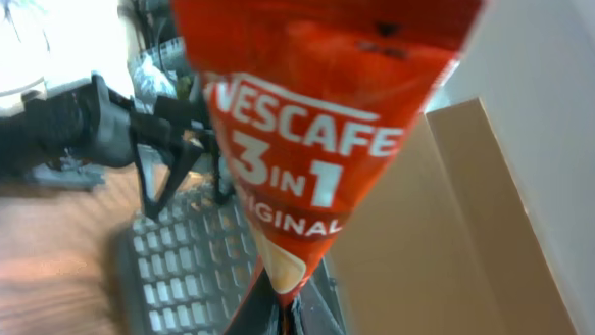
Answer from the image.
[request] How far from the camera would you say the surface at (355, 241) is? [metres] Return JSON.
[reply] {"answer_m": 0.822}
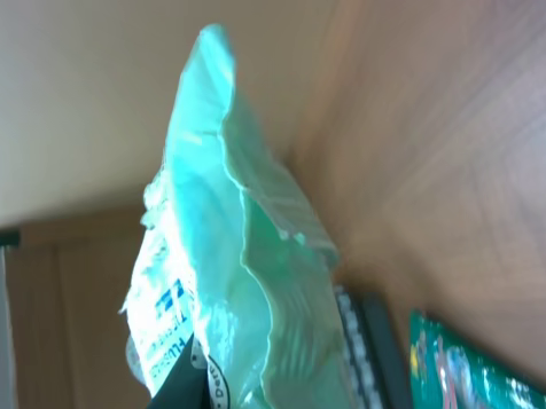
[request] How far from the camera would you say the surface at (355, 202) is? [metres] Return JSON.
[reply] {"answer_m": 0.576}
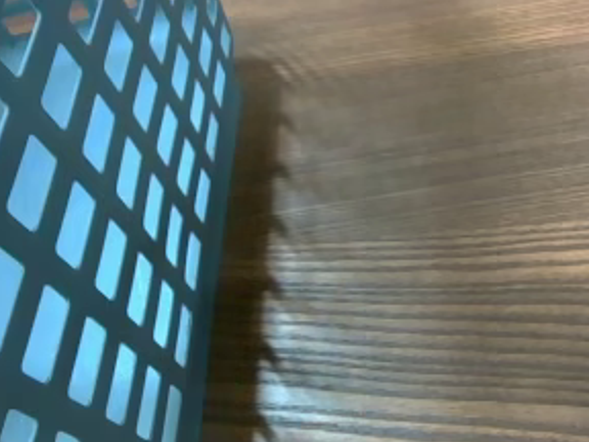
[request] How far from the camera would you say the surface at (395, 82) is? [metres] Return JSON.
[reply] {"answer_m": 0.399}
